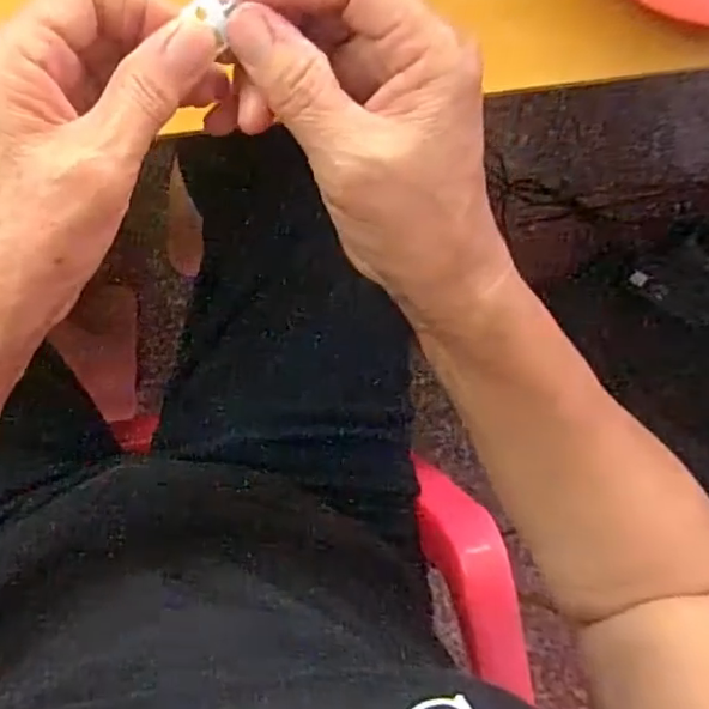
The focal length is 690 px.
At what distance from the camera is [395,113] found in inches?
9.08

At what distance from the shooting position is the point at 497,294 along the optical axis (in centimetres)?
26.2

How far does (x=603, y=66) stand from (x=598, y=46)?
0.011 meters

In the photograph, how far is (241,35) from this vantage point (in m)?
0.220

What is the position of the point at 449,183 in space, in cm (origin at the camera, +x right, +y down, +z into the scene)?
(2.9, -5.7, 23.5)

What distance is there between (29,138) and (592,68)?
32.0 cm

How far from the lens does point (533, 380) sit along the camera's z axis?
0.945 ft

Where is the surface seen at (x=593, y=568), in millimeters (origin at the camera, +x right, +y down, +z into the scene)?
(102, 94, 345)

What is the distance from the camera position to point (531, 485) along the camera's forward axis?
0.334 metres

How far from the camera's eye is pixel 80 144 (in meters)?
0.197

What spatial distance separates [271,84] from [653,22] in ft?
0.848

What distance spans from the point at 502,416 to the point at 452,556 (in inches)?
7.38

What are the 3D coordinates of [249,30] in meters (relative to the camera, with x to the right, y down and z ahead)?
(-0.035, -0.107, 0.219)

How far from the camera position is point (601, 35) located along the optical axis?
0.390 meters

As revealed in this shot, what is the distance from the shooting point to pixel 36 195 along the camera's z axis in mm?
193

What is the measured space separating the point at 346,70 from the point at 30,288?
0.463ft

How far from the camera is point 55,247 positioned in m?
0.197

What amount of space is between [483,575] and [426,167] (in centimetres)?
30.6
